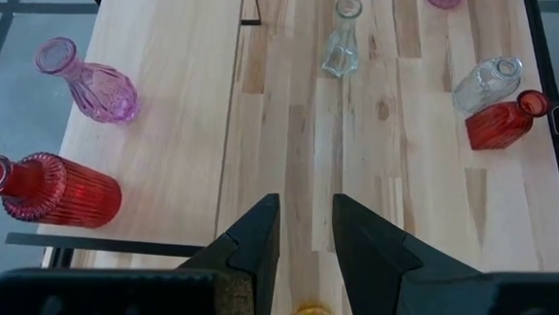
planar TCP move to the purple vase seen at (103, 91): left: 192 mm; up: 6 mm
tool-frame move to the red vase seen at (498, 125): right: 283 mm; down: 54 mm; forward: 315 mm
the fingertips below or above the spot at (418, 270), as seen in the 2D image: above
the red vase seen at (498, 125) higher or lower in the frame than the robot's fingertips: higher
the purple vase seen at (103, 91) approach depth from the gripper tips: 222 mm
